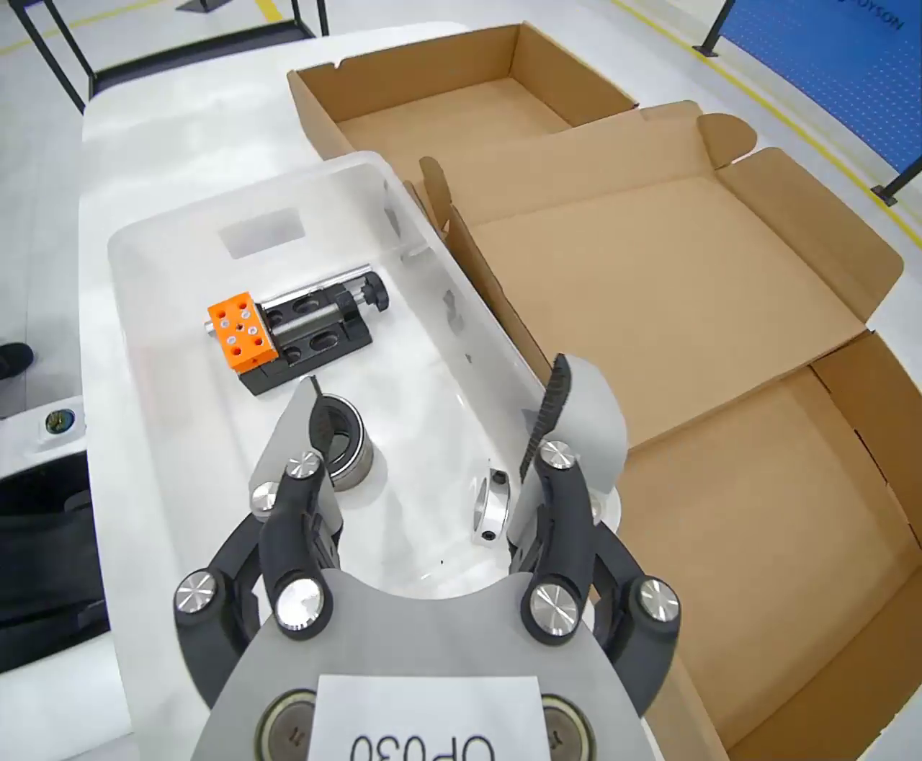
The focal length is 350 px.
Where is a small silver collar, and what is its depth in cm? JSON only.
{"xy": [493, 516], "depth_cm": 24.2}
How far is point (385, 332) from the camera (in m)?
0.308
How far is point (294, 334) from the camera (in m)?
0.278
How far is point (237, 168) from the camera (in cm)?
37.7
